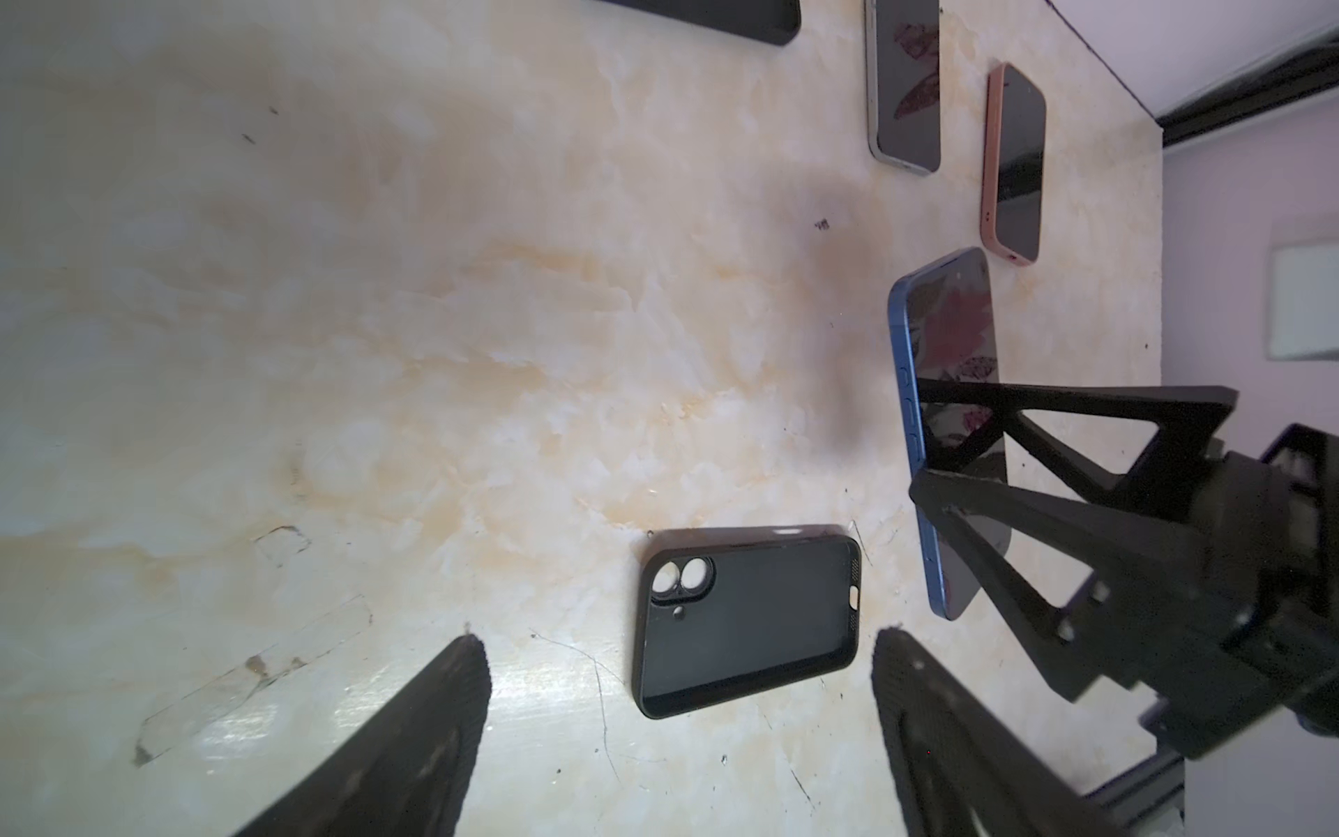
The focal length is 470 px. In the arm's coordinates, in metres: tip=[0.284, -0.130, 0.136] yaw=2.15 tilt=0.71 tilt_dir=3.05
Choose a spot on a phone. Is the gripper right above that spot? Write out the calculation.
Phone: at (949, 347)
Spot straight below the gripper: (536, 544)
Offset right in the picture ≈ 0.146 m
Offset up in the picture ≈ 0.077 m
Picture right, in the arm's axes = (cos(yaw), sin(yaw)) = (cos(2.15), sin(2.15)) = (-0.547, 0.837)
Picture up, in the arm's axes = (-sin(yaw), cos(yaw)) = (-0.837, -0.547)
Move = offset right × picture right + offset up × picture up = 0.146 × (-0.547, 0.837) + 0.077 × (-0.837, -0.547) = (-0.144, 0.080) m
Goal = tip + move = (0.284, -0.130) + (-0.144, 0.080) = (0.140, -0.050) m
Length of the move = √((-0.144)² + 0.080²) = 0.165 m
Lined up (within 0.02 m)? 0.165 ≥ 0.02, so no
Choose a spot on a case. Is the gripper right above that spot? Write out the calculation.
Case: at (747, 616)
Spot straight below the gripper: (536, 544)
Offset right in the picture ≈ 0.114 m
Offset up in the picture ≈ -0.050 m
Picture right, in the arm's axes = (cos(yaw), sin(yaw)) = (cos(2.15), sin(2.15)) = (-0.547, 0.837)
Picture up, in the arm's axes = (-sin(yaw), cos(yaw)) = (-0.837, -0.547)
Move = offset right × picture right + offset up × picture up = 0.114 × (-0.547, 0.837) + (-0.050) × (-0.837, -0.547) = (-0.021, 0.123) m
Goal = tip + move = (0.284, -0.130) + (-0.021, 0.123) = (0.263, -0.007) m
Length of the move = √((-0.021)² + 0.123²) = 0.125 m
Lined up (within 0.02 m)? 0.125 ≥ 0.02, so no
